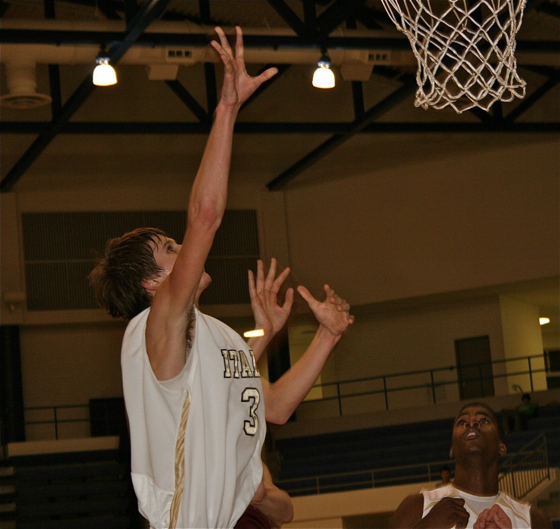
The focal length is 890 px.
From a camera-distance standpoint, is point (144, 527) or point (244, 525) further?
point (144, 527)

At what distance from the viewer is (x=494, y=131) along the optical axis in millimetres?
14852

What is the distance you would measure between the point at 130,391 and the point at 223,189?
75 cm

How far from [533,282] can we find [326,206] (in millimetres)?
4112

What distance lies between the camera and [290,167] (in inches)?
673

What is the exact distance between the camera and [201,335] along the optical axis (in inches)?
113

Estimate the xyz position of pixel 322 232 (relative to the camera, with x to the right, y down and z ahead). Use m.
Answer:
(0.82, -0.62, 17.19)

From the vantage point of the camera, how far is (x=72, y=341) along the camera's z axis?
16.7 metres

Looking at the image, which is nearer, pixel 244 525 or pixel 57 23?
pixel 244 525

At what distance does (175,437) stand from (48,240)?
45.4 ft

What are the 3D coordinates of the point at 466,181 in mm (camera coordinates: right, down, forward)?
(3411, -1511, 16203)

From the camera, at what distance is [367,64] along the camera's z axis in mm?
11812

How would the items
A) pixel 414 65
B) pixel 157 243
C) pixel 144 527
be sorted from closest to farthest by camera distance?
pixel 157 243 → pixel 414 65 → pixel 144 527

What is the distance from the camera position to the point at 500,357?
1717 centimetres

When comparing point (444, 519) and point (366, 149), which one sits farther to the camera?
point (366, 149)

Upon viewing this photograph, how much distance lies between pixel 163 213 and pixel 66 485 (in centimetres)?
530

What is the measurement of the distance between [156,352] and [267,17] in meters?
12.2

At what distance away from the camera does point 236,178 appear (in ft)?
56.7

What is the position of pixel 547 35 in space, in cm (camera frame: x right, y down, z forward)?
(443, -379, 1466)

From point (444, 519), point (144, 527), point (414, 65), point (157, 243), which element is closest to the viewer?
point (157, 243)

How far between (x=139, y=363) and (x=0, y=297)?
13600 mm

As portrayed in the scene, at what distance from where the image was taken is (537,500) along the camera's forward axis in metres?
13.1

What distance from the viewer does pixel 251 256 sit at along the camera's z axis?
678 inches
